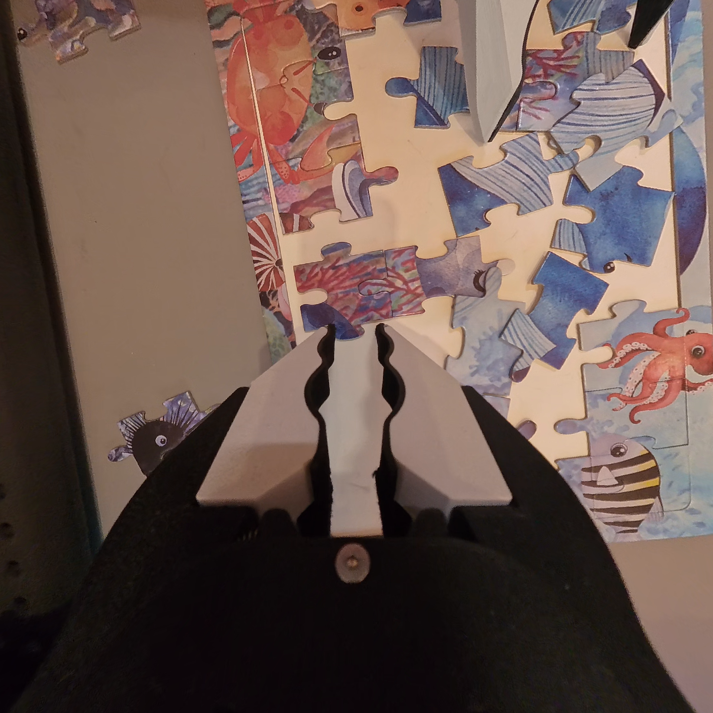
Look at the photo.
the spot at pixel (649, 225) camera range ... 14 cm.
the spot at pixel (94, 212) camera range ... 16 cm.
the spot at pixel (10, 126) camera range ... 15 cm.
